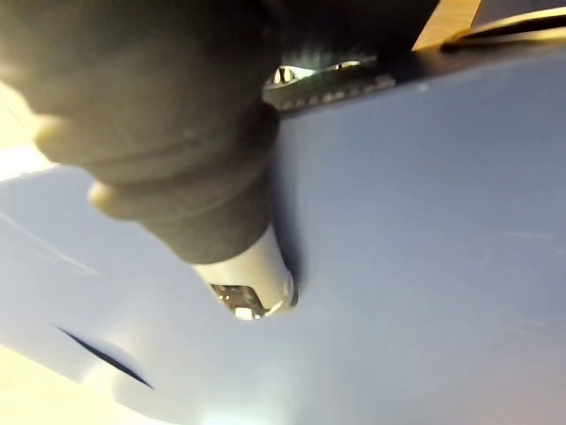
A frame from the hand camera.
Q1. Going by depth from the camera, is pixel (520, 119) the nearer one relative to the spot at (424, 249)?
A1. Yep

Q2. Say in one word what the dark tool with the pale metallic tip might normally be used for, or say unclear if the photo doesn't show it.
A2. Unclear

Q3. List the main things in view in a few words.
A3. Dark ridged tool with pale tip, bluish panel, dark slot, green circuit-like part

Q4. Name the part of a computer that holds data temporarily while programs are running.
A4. RAM (random-access memory)

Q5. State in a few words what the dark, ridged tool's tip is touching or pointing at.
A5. A smooth bluish-grey surface

